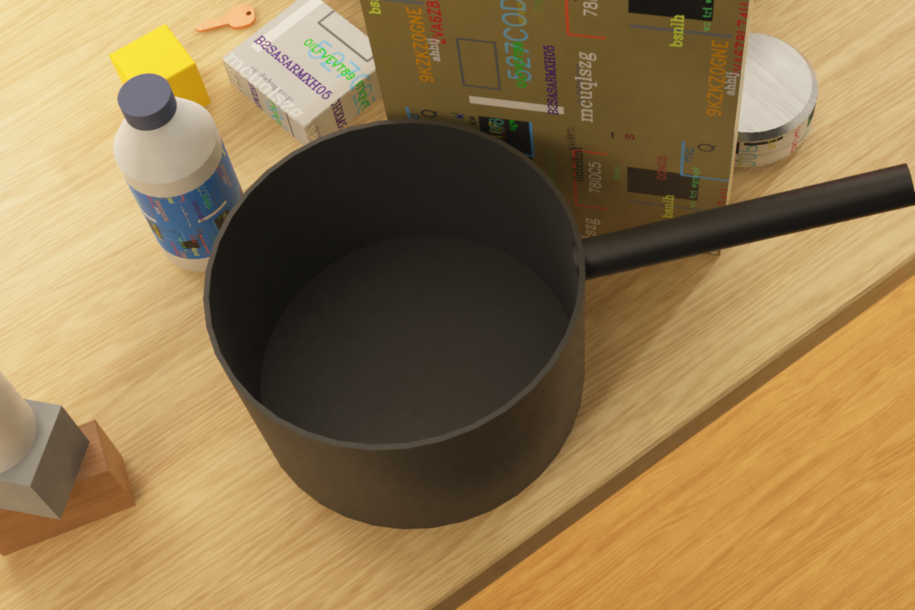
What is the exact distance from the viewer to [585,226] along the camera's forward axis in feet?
2.870

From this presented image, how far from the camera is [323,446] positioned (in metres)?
0.715

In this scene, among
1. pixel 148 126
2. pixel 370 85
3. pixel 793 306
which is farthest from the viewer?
pixel 370 85

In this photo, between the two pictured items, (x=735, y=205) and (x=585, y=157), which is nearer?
(x=735, y=205)

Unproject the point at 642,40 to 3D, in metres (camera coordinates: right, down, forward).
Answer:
(0.091, -0.131, 0.715)

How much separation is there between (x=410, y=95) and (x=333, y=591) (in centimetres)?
27.5

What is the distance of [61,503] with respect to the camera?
0.769 meters

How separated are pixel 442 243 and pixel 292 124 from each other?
13.0cm

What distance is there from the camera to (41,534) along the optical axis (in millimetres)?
815

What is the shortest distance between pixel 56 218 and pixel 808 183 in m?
0.477

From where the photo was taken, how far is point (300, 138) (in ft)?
3.072

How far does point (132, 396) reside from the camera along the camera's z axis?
0.863 m

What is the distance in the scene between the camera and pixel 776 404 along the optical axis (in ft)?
5.387

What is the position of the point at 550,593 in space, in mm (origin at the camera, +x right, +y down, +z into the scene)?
(100, 310, 1559)

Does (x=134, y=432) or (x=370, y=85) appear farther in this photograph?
(x=370, y=85)

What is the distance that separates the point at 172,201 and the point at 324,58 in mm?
166

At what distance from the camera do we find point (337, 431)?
0.834 meters
